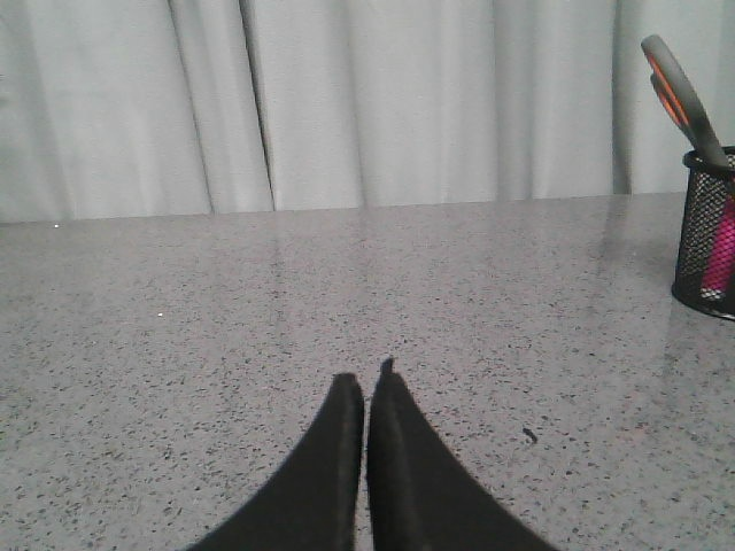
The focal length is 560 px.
How far away from the viewer does the spot at <246, 372> sit?
32.9 cm

Depth reading at the spot at <183, 374>?
33.2 cm

Ranking the spot at <22, 483> and the spot at <147, 404> by distance from the camera, which comes out farther?
the spot at <147, 404>

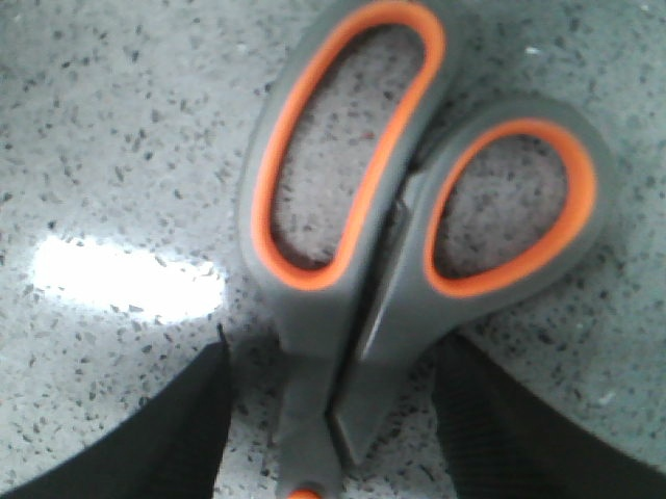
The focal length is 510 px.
How far away from the viewer does the spot at <61, 108> sit?
12.2 cm

Depth reading at the spot at <19, 230>?
12.5 cm

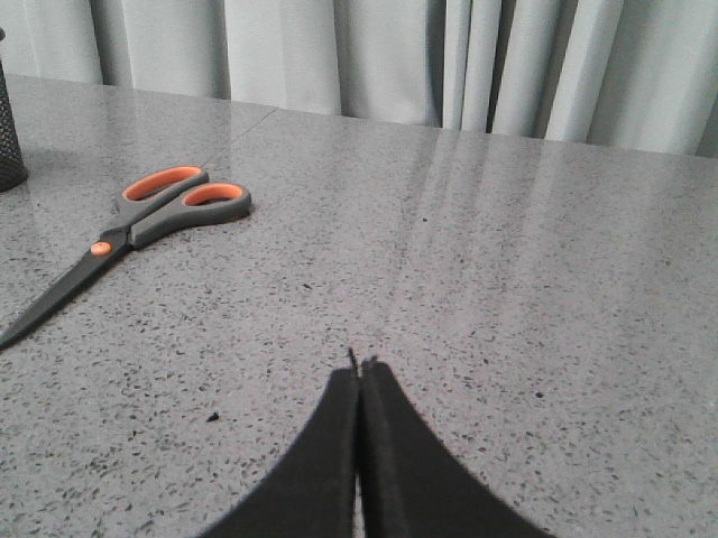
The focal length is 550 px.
How far away from the viewer does the spot at <448, 311> sit?
28.1 cm

Depth reading at the spot at <686, 38>?
54.2 cm

